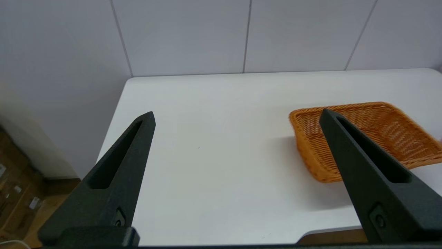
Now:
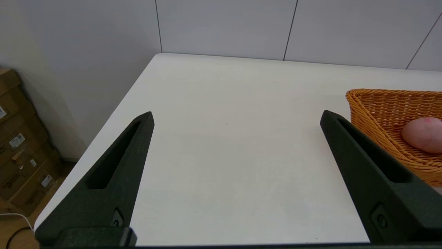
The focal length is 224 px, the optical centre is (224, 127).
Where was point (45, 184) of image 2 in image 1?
[33, 207]
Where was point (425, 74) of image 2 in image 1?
[360, 73]
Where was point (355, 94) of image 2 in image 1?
[295, 116]
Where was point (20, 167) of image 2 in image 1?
[6, 196]
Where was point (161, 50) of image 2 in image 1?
[132, 75]
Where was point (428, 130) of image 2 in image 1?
hidden
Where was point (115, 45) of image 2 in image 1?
[86, 74]
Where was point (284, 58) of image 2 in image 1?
[243, 71]
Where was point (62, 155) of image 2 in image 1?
[45, 175]
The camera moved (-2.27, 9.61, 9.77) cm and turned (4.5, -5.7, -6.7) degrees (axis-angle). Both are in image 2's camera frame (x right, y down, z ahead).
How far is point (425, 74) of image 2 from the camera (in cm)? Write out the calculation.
In image 1: (360, 73)
Lens distortion: small
Without the rotation = (360, 73) rotated by (-4.5, 5.7, 6.7) degrees = (395, 107)
Parallax in y = 107 - 74 = 33 px
Pixels from centre = 107 - 127 = -20 px
Depth = (focal length · move down - pixels from centre · move ahead) / parallax = (224 · 9.61 - (-20) · 9.77) / 33 = (2152.64 - (-195.4)) / 33 = 2348.04 / 33 = 71.2 cm
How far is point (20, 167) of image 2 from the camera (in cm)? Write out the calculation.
In image 1: (6, 196)
Lens distortion: small
Without the rotation = (6, 196) rotated by (-4.5, 5.7, 6.7) degrees = (35, 185)
Parallax in y = 185 - 167 = 18 px
Pixels from centre = 185 - 127 = 58 px
Depth = (focal length · move down - pixels from centre · move ahead) / parallax = (224 · 9.61 - 58 · 9.77) / 18 = (2152.64 - 566.66) / 18 = 1585.98 / 18 = 88.1 cm
